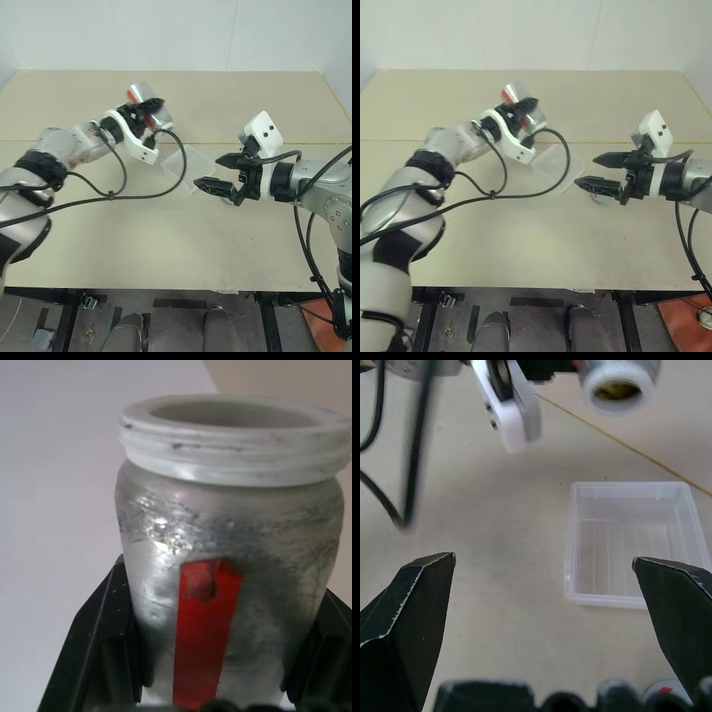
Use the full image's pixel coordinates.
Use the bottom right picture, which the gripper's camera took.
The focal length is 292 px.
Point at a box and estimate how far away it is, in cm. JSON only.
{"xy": [636, 543], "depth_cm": 25.8}
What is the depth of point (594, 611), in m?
0.225
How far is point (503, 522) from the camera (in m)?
0.292
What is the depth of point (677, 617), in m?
0.078
